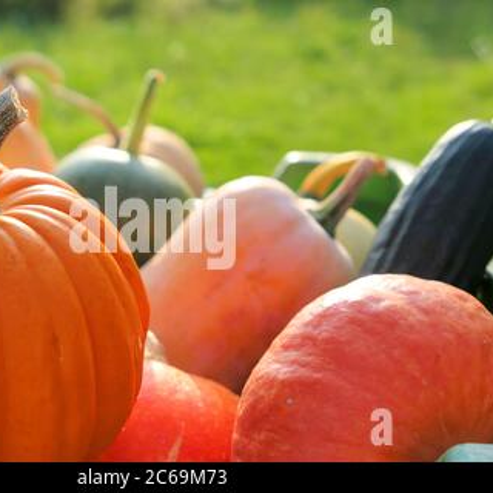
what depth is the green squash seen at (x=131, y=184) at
Close to 1.74 m.
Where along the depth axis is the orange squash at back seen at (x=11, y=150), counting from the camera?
It's about 1.87 m away.
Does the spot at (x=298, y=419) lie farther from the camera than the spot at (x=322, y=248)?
No.
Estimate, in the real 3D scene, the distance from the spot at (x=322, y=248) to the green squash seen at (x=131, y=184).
Close to 0.26 m.
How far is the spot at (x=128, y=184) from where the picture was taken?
Roughly 1.74 m from the viewpoint.
